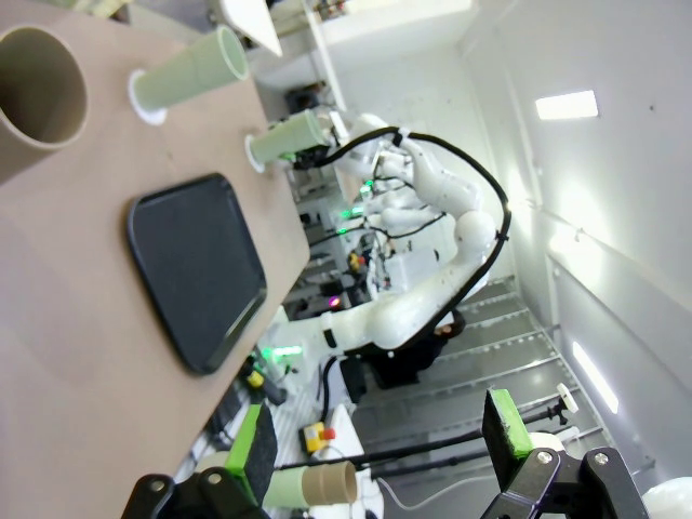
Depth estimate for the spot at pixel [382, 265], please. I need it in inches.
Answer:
117.7
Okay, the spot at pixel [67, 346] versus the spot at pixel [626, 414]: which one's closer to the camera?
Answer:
spot at pixel [67, 346]
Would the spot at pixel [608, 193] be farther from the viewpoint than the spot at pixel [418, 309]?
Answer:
yes
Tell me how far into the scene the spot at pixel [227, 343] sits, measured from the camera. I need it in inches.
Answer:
23.5
